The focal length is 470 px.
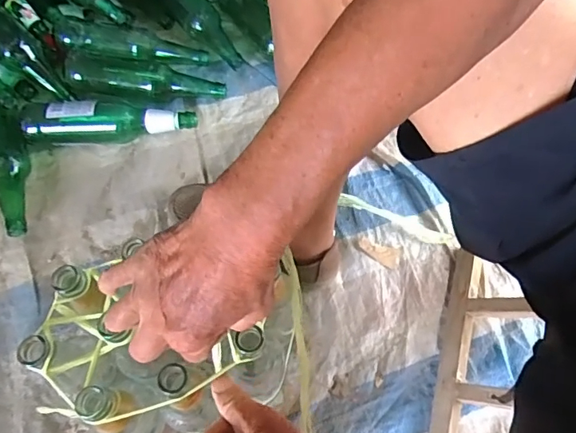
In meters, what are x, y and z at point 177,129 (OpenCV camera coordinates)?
(-0.186, -0.146, 0.797)

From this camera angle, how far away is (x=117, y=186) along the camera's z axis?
30.62 inches

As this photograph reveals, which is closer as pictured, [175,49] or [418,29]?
[418,29]

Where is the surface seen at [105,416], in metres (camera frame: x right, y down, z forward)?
(-0.154, 0.168, 0.402)

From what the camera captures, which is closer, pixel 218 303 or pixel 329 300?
pixel 218 303

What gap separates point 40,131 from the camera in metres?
0.770

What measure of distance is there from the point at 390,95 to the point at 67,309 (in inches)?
13.79

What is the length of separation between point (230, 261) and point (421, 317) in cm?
45.5

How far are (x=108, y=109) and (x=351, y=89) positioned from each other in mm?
639

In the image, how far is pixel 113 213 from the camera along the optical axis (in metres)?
0.753

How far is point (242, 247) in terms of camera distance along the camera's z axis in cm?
29.9

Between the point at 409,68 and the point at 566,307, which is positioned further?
the point at 566,307

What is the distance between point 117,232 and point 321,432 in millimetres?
423

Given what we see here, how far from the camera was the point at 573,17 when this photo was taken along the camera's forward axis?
0.308 meters

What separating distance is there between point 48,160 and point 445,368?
2.326 ft

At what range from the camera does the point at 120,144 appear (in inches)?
31.97

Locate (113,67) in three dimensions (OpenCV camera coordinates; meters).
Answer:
(-0.311, -0.265, 0.842)

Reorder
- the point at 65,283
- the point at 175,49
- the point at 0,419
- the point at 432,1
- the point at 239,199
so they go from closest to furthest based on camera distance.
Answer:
the point at 432,1 → the point at 239,199 → the point at 65,283 → the point at 0,419 → the point at 175,49

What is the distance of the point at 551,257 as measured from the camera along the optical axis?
34.3cm

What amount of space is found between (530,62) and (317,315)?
0.460 m

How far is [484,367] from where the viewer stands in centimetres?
65.6

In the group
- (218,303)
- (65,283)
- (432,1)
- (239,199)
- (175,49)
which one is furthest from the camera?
(175,49)

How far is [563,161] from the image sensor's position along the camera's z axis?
0.319 metres
